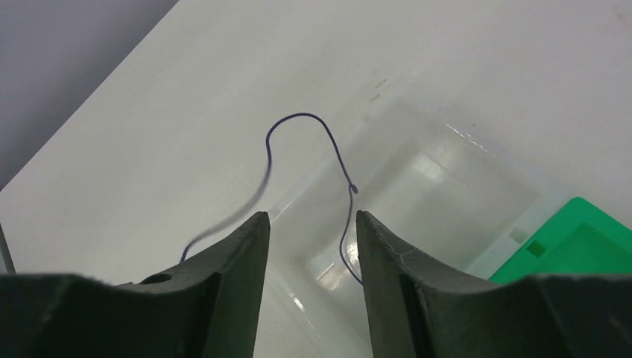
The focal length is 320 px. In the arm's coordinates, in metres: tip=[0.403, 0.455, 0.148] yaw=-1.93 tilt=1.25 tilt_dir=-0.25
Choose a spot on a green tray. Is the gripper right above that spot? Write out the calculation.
Green tray: at (580, 244)
Where the gripper would land: (362, 251)
Error right in the picture ≈ 0.128 m
Error up in the picture ≈ -0.010 m, ignoring height (the point only appears above the landing spot because of the viewpoint)
Picture right, in the arm's axes = (cos(yaw), sin(yaw)) = (cos(-1.93), sin(-1.93)) = (-0.352, -0.936)
Picture up, in the arm's axes = (-sin(yaw), cos(yaw)) = (0.936, -0.352)
Move = error right × picture right + error up × picture up = 0.128 × (-0.352, -0.936) + (-0.010) × (0.936, -0.352) = (-0.054, -0.116) m
Target = tip + move = (0.403, 0.455) + (-0.054, -0.116) = (0.349, 0.339) m
Distance to move = √((-0.054)² + (-0.116)²) = 0.128 m
Lined up (within 0.02 m)? 0.128 ≥ 0.02, so no
